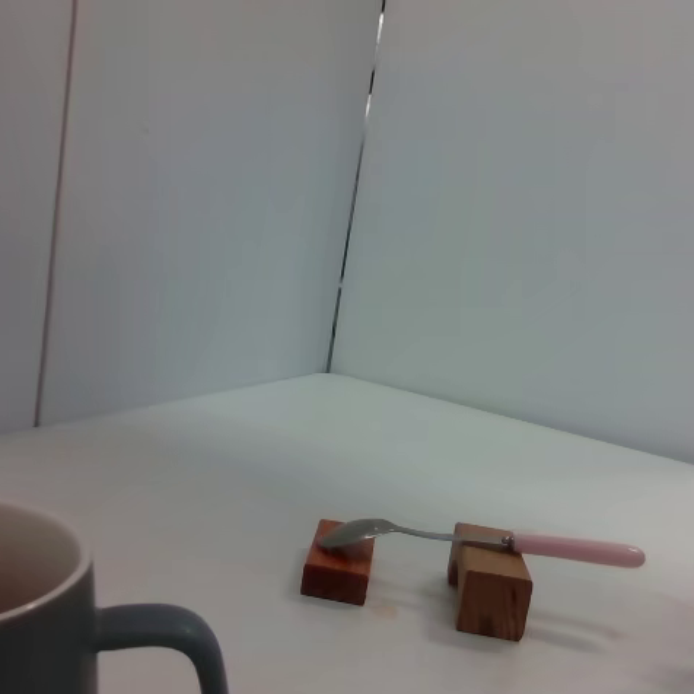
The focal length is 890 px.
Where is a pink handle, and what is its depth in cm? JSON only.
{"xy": [563, 547], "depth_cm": 42.1}
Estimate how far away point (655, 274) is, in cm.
80.5
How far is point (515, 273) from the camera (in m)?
0.87
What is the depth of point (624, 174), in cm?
81.0
